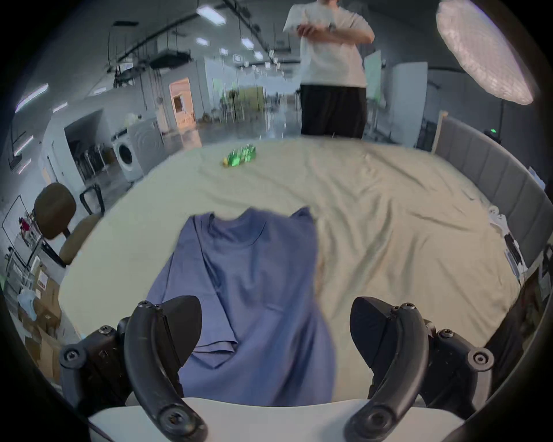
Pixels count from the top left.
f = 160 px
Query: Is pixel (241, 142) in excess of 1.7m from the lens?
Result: No.
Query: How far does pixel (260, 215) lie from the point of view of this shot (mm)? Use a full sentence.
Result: Pixel (260, 215) sits 328mm from the camera.
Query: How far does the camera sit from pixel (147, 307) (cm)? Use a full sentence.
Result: The range from the camera to pixel (147, 307) is 5.6cm.
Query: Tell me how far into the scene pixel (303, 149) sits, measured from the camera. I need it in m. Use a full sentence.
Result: The z-distance from the camera to pixel (303, 149) is 0.705m.
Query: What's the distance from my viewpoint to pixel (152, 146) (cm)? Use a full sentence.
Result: Pixel (152, 146) appears at a camera distance of 177.3cm.
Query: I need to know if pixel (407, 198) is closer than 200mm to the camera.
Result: No.
